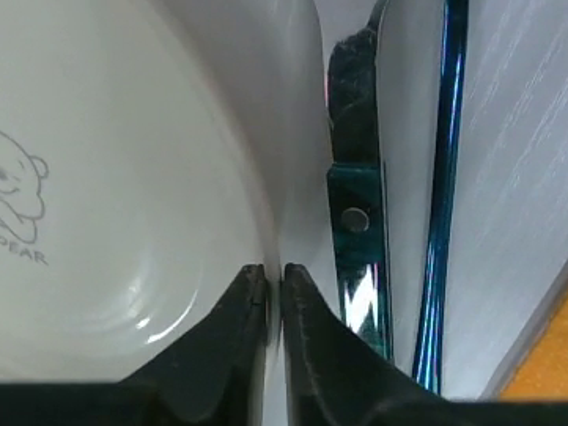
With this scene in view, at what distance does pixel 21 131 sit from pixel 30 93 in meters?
0.013

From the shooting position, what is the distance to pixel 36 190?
0.563 ft

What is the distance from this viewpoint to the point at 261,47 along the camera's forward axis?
135 mm

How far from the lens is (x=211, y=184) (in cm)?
15.5

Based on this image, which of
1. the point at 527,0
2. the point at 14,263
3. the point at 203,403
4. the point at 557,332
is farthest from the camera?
the point at 14,263

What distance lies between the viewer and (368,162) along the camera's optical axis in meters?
0.136

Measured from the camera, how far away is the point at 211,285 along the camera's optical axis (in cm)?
17.2

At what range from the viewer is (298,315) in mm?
109

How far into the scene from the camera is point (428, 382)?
16.4 cm

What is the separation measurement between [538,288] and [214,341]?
0.273ft

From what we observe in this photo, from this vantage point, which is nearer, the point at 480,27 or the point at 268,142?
the point at 480,27

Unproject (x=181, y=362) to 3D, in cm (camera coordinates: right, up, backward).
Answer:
(-1.5, -2.1, -8.8)

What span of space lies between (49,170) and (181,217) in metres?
0.039

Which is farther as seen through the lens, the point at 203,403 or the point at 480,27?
the point at 480,27

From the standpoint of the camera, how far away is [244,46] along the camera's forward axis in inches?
5.36

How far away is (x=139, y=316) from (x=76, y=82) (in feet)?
0.245

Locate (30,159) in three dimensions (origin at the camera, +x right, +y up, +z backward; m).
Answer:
(-0.069, 0.015, -0.166)
